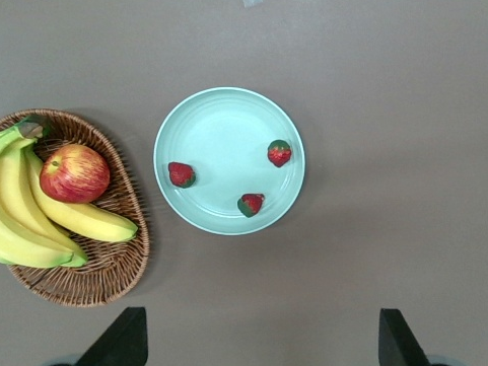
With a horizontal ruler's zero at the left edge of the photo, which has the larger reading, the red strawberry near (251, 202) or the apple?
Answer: The red strawberry
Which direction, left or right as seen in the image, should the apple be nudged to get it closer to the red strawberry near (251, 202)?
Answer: Right
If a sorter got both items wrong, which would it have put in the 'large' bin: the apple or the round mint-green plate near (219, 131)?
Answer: The apple
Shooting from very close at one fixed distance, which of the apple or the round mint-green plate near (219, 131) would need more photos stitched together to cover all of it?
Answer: The round mint-green plate
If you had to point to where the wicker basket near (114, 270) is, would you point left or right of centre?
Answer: Left
